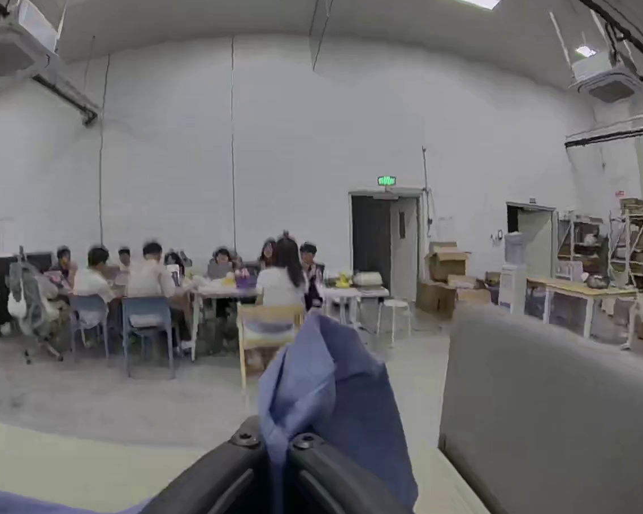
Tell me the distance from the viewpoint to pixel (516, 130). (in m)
6.367
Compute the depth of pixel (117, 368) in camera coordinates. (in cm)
257.8
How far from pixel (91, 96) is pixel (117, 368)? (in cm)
541.3
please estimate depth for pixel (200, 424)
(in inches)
70.8
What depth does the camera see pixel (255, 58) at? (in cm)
530.3
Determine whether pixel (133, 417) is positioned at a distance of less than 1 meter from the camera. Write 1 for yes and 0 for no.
0
